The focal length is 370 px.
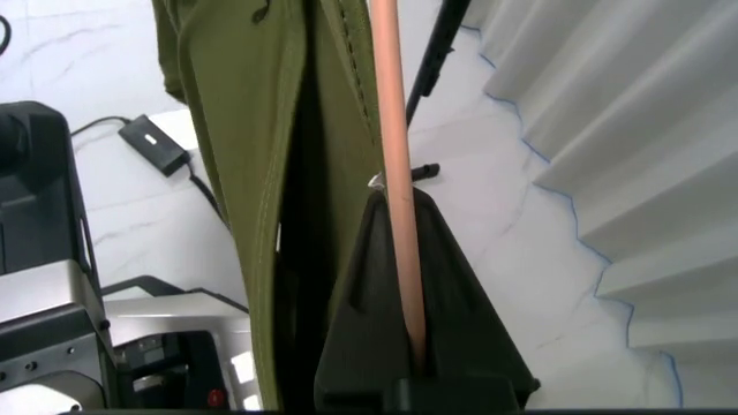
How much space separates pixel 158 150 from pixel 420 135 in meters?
0.843

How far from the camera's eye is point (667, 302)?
3.302 feet

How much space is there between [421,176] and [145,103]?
3.035 ft

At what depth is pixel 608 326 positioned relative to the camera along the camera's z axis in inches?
44.74

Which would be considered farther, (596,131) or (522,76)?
(522,76)

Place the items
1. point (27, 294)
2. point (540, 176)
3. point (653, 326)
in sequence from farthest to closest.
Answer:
point (540, 176) > point (653, 326) > point (27, 294)

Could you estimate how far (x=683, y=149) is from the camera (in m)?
0.899

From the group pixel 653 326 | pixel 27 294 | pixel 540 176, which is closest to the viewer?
pixel 27 294

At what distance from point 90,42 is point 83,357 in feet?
4.232

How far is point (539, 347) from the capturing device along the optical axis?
1084mm

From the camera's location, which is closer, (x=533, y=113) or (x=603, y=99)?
(x=603, y=99)

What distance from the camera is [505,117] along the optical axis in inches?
55.68

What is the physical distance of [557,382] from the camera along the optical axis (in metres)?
1.049

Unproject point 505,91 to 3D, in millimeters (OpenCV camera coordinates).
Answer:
(519, -422, 1386)

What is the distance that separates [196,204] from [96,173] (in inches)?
11.79

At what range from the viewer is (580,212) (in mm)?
1243

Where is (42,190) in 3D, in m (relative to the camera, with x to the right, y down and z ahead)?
(-0.368, -0.016, 0.419)

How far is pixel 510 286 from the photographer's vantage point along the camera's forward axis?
1.150m

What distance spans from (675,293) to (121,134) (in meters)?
1.610

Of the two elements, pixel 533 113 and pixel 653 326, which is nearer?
pixel 653 326

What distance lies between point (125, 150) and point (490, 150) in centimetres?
119.7

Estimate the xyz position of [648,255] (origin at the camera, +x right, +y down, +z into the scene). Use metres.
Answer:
(0.806, 0.144, 1.052)

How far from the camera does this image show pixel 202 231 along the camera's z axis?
1071 millimetres
